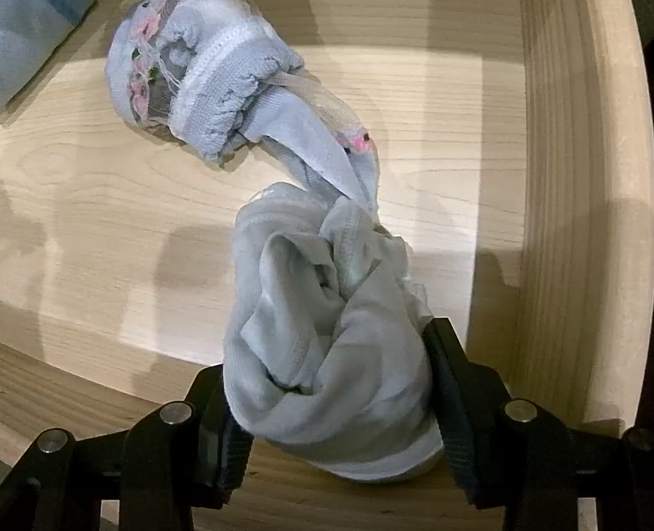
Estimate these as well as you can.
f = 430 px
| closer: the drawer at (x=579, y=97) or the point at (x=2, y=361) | the drawer at (x=579, y=97) |
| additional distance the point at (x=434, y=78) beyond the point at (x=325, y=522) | 5 cm |
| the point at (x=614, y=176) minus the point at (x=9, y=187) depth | -11 cm |
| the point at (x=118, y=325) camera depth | 17 cm |
